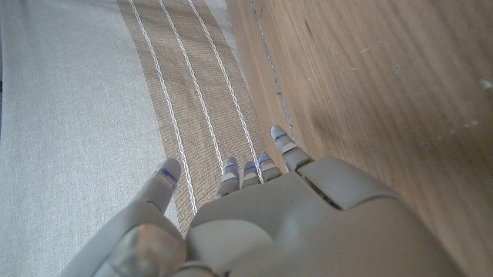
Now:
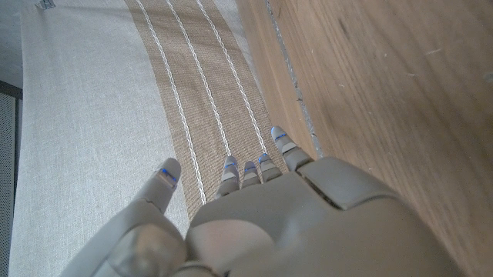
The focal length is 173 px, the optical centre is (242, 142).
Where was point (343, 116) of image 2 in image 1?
[311, 107]
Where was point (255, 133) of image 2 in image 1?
[242, 127]
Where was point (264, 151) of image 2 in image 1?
[250, 145]
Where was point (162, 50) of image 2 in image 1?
[151, 44]
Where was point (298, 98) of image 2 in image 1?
[277, 92]
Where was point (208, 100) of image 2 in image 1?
[196, 95]
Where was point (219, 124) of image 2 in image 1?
[207, 118]
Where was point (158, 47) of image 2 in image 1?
[146, 41]
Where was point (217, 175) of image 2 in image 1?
[205, 168]
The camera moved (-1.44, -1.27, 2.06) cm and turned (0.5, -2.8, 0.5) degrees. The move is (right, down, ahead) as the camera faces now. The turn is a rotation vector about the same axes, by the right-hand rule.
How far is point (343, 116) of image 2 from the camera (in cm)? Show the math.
In image 1: (311, 107)
Lens distortion: small
Without the rotation = (311, 107) rotated by (-0.5, 2.8, -0.5) degrees = (321, 107)
Parallax in x = 321 − 343 = -22 px
Pixels from centre = 321 − 242 = 79 px
Depth = (focal length × move right − pixels from centre × move ahead) / parallax = (173 × (-1.44) − 79 × 2.06) / (-22) = (-249.12 − 162.74) / (-22) = -411.86 / (-22) = 18.7 cm
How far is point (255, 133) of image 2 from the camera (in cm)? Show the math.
In image 1: (242, 127)
Lens distortion: small
Without the rotation = (242, 127) rotated by (-0.5, 2.8, -0.5) degrees = (250, 128)
Parallax in x = 250 − 255 = -5 px, too small to triangulate
Depth ≈ 51.5 cm
